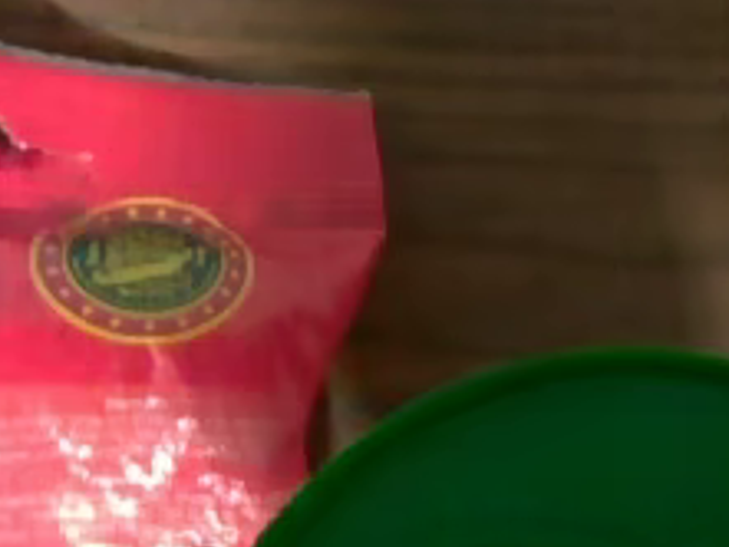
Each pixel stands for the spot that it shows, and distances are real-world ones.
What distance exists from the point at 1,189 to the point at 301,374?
1.96 inches

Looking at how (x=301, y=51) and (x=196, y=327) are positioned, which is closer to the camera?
(x=196, y=327)

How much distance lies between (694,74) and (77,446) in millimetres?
119

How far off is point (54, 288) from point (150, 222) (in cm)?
1.8

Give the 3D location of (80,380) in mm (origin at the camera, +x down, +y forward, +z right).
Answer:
(14, 149, -35)

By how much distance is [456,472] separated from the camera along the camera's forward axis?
3.18 inches

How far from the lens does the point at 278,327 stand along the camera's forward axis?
15.9cm

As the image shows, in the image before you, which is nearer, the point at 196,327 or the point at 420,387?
the point at 196,327

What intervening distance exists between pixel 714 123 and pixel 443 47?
5.1 centimetres

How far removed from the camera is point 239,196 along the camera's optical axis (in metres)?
0.171

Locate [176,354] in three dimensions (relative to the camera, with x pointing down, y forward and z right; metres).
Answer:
(0.011, 0.153, -0.024)

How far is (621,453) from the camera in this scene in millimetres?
79

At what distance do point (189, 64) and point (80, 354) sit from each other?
0.196 ft

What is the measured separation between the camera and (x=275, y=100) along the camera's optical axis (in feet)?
0.598

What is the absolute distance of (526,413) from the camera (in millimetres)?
82

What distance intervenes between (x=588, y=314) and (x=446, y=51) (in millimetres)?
53

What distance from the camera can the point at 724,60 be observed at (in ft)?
0.618

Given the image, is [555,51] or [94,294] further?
[555,51]

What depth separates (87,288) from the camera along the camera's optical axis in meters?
0.155

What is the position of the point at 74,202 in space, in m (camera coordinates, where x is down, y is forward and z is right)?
(-0.010, 0.167, -0.040)

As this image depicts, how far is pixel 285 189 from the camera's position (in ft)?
0.567
